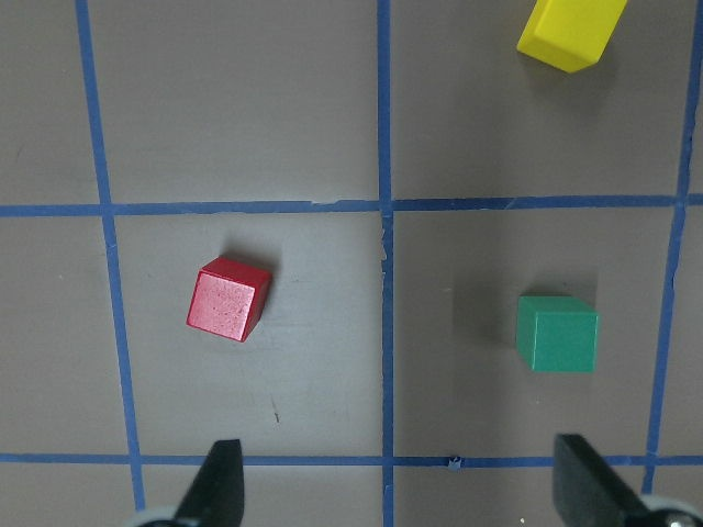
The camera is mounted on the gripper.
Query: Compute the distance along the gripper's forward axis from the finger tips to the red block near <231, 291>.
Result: ~0.238 m
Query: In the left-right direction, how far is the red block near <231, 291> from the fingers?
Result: left 0.110 m
